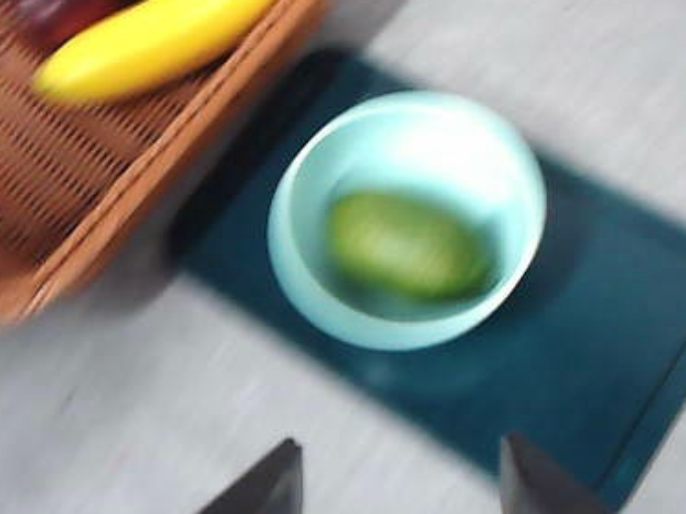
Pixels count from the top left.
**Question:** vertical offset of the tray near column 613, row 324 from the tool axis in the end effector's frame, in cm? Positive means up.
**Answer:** -9.9

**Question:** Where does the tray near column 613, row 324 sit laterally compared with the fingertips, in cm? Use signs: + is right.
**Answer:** 10.4

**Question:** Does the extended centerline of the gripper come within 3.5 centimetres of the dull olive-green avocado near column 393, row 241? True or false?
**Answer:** False.

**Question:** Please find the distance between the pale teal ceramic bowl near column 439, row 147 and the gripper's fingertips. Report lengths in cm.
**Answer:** 29.6

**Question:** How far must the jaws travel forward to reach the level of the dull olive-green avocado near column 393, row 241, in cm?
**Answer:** 24.5

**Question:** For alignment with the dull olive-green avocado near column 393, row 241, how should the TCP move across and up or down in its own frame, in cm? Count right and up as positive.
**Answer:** (-0.2, -5.2)

